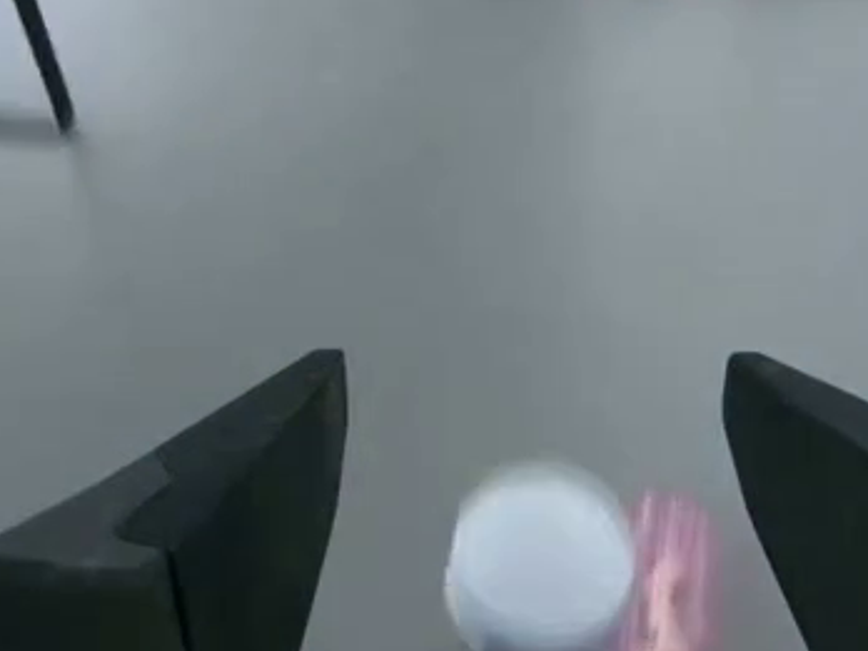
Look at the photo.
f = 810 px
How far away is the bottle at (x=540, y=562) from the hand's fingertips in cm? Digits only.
2.6
